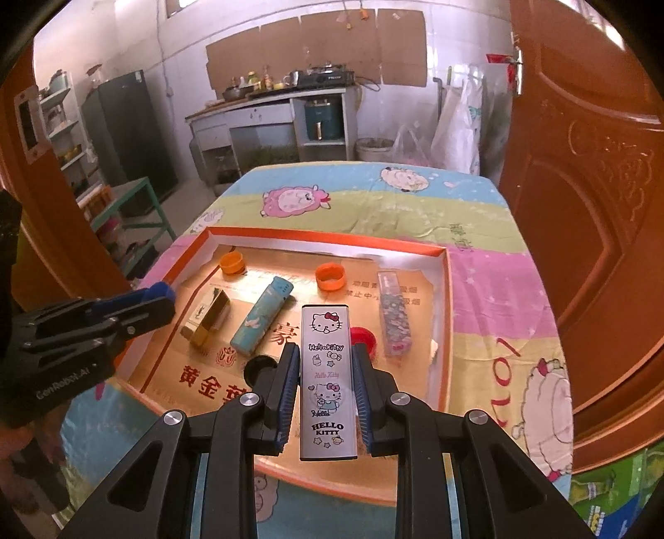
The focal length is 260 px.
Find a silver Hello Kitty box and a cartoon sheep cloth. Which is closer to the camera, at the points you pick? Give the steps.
Silver Hello Kitty box: at (326, 375), depth ≈ 11.3 cm
Cartoon sheep cloth: at (286, 201), depth ≈ 40.5 cm
Depths: 11.3 < 40.5
Closer: silver Hello Kitty box
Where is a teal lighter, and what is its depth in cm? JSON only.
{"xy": [270, 302], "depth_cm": 23.3}
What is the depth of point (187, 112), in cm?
182.3
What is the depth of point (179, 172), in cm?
234.4
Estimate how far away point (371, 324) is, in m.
0.223
